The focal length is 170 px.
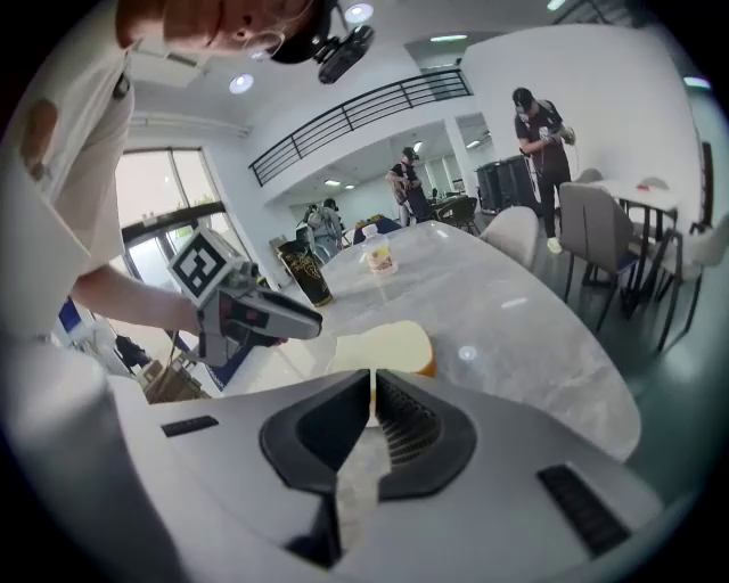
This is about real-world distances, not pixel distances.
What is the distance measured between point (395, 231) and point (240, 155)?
552.1cm

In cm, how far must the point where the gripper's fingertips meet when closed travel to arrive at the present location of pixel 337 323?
26.4

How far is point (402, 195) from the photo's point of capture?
2010 millimetres

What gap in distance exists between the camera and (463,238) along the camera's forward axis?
20.49 inches

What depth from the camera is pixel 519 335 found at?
176 mm

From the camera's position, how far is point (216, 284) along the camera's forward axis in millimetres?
140

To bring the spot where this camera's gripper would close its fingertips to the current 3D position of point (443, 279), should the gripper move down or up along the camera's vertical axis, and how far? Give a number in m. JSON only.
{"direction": "up", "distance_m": 0.070}

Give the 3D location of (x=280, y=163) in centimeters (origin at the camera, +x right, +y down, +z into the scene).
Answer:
(-226.7, -323.4, 364.3)

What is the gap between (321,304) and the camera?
464 mm

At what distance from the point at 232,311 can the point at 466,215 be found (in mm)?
2327

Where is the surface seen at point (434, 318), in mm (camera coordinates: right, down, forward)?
(109, 50, 270)

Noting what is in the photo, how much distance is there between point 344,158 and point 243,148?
3142mm

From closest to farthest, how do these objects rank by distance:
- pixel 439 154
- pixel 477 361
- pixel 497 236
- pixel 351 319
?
pixel 477 361 < pixel 351 319 < pixel 497 236 < pixel 439 154

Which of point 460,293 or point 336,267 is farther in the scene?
point 336,267

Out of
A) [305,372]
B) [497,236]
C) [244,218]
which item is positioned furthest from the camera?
[244,218]

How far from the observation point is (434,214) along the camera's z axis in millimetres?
2122

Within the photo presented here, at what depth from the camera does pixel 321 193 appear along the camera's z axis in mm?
5556

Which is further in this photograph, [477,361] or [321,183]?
[321,183]

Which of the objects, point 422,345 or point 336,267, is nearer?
point 422,345

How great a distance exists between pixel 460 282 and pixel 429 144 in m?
5.299

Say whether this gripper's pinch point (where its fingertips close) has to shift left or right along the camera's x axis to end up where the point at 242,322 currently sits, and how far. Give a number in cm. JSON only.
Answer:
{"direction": "left", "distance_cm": 12.9}

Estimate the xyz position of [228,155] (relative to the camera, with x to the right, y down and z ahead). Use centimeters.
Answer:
(-363.6, -344.8, 308.6)

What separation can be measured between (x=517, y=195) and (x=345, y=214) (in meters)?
4.862

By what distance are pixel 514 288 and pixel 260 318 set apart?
1.241 feet

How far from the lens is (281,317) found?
17.7 centimetres

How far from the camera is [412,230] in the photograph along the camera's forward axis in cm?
86.7

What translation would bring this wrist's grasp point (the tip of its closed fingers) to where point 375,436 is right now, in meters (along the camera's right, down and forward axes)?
(0.015, 0.103, 0.041)
